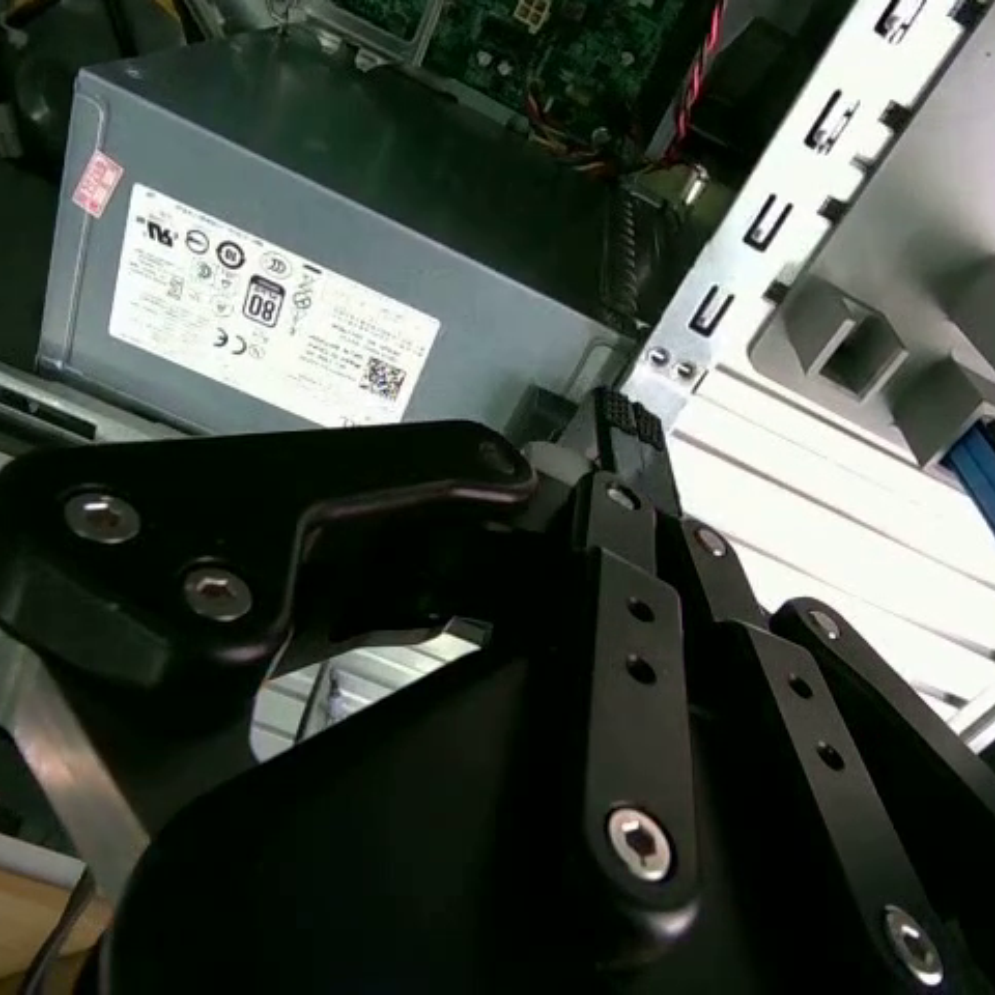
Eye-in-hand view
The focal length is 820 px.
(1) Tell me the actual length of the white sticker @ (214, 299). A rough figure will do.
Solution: 77 mm
